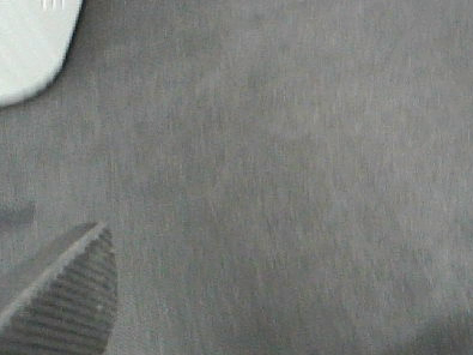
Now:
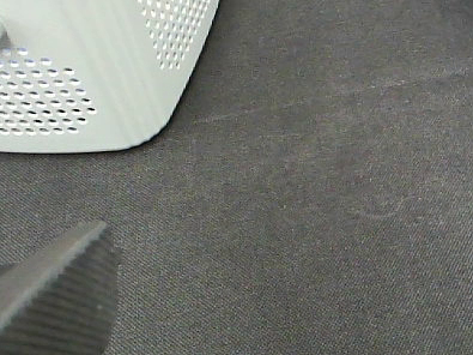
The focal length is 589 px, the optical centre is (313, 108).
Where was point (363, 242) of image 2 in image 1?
[283, 159]
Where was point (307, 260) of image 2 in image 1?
[230, 185]
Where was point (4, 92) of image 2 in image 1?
out of view
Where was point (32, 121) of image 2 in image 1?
out of view
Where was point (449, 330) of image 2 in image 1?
[373, 228]
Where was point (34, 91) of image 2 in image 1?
out of view
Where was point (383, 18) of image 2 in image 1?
out of view
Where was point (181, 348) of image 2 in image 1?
hidden
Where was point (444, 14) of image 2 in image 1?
out of view
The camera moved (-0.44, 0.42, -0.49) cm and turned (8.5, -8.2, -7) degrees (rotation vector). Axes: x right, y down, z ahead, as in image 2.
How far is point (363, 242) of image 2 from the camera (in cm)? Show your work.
In image 1: (283, 159)
Lens distortion: small
Corrected for the turn = (283, 159) rotated by (-8.5, 8.2, 7) degrees = (356, 250)
Shift in y = 250 - 242 = 8 px, too small to triangulate
Estimated depth: about 36.2 cm
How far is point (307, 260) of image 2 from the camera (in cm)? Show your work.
In image 1: (230, 185)
Lens distortion: small
Corrected for the turn = (230, 185) rotated by (-8.5, 8.2, 7) degrees = (299, 269)
Shift in y = 269 - 260 = 9 px, too small to triangulate
Estimated depth: about 35.6 cm
